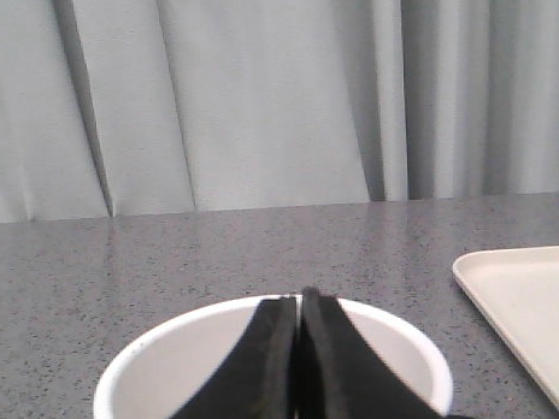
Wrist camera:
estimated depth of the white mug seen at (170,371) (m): 0.196
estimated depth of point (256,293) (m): 0.431
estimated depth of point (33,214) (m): 0.646
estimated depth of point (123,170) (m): 0.630
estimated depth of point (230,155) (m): 0.639
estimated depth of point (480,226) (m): 0.542
